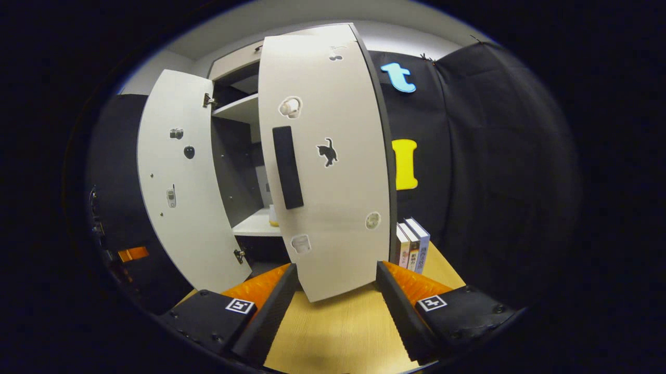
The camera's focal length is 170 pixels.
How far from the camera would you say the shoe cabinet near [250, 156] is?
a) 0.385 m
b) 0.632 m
b
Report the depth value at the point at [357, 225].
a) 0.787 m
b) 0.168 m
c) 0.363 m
c
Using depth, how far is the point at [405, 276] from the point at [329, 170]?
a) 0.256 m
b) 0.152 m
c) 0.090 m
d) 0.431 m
a
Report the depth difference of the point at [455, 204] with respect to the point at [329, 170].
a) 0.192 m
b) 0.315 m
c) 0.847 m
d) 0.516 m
d
